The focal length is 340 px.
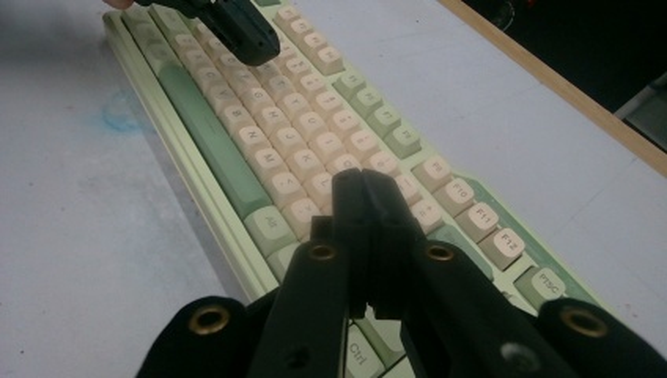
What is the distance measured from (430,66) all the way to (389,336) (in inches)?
11.22

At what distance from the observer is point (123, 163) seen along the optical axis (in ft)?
0.650

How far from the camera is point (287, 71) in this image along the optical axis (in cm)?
23.4

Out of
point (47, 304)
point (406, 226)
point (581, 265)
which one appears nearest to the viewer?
point (406, 226)

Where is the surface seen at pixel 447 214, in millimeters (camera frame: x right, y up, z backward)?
(65, -14, -192)

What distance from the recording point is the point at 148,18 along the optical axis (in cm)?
24.0

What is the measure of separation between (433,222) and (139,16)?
241 millimetres

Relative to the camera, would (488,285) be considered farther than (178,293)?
No

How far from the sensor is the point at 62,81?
0.732 feet

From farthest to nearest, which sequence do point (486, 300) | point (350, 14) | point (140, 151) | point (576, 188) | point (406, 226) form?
point (350, 14), point (576, 188), point (140, 151), point (406, 226), point (486, 300)

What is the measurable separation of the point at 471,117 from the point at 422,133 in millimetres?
63

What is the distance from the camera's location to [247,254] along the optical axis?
0.528 ft

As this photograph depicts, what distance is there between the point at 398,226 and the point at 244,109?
0.504 feet

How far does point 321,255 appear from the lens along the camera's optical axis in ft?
0.246

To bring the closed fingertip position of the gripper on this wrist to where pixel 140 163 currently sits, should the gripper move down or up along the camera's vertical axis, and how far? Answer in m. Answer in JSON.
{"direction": "up", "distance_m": 0.024}

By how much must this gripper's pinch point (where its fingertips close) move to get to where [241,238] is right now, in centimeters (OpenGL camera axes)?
(-5.3, -1.5, -5.2)

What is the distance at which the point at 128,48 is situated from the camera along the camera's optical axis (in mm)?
225

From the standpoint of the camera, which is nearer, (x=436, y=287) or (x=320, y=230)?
(x=436, y=287)

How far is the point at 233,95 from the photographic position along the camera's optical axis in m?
0.210

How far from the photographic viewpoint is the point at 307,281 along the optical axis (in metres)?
0.066

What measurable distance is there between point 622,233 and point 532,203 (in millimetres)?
77

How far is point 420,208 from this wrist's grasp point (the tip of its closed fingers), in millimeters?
82

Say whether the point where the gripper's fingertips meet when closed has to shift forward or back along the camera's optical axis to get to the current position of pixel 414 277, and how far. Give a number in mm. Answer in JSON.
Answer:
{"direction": "back", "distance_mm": 40}

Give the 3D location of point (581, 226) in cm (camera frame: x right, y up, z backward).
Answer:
(19.1, -2.7, -26.0)

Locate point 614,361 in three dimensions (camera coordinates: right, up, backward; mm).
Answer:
(42, -26, -51)

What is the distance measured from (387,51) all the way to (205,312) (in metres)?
0.336
